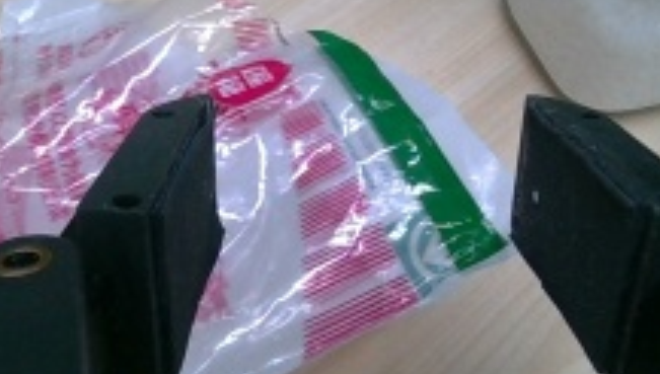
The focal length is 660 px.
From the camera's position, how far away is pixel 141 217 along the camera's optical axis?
2.88 inches

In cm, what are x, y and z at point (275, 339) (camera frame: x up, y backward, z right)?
(-3.2, -14.3, -1.2)

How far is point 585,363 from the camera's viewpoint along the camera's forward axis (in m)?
0.171

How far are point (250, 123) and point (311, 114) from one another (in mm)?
15

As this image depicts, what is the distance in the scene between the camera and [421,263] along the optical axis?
143 mm

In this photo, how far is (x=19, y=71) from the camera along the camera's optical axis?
18.7cm

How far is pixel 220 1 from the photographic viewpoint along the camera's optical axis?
7.33 inches

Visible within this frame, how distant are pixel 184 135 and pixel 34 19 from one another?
142mm

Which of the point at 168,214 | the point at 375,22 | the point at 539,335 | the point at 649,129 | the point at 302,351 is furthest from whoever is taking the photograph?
the point at 375,22

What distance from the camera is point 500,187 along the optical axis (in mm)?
154

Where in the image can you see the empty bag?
(62, 196)

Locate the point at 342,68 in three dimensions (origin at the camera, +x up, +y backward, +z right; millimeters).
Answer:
(32, -176, 3)

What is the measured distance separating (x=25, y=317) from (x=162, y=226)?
18mm

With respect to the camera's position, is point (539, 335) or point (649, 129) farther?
point (649, 129)

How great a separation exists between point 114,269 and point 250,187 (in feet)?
0.274

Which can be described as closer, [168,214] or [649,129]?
[168,214]

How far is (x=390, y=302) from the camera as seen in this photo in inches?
5.52

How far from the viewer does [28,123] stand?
6.27 inches
